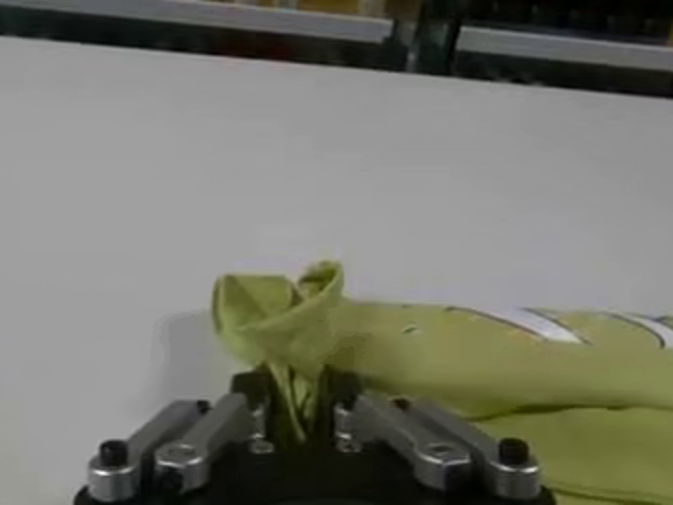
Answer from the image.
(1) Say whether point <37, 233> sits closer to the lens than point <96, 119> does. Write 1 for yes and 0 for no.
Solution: 1
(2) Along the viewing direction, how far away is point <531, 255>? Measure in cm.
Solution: 35.9 cm
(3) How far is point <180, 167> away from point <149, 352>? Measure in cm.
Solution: 16.3 cm
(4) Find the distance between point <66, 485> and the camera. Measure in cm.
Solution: 18.5 cm
